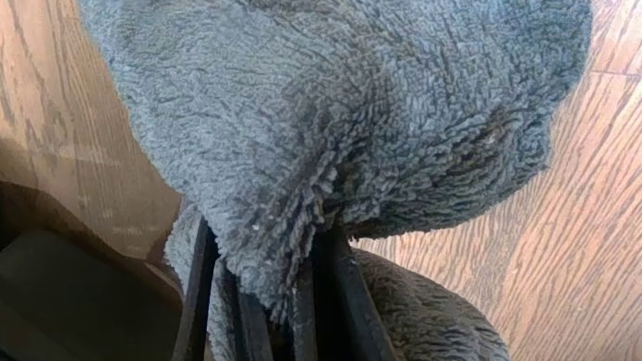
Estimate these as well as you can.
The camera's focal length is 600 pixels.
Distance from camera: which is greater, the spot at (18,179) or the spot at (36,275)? the spot at (18,179)
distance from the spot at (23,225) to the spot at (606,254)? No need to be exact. 51 centimetres
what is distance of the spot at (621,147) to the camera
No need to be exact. 44 centimetres
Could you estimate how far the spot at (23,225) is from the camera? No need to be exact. 55 centimetres
